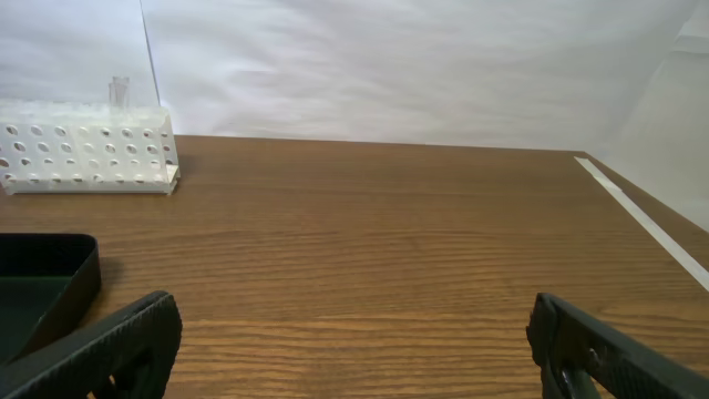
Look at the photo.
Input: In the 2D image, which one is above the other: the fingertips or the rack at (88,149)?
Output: The rack at (88,149).
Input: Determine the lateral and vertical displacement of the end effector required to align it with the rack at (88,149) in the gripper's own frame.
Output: Left by 309mm / down by 67mm.
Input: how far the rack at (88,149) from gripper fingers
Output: Approximately 445mm.
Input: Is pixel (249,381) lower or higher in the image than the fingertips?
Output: Lower.
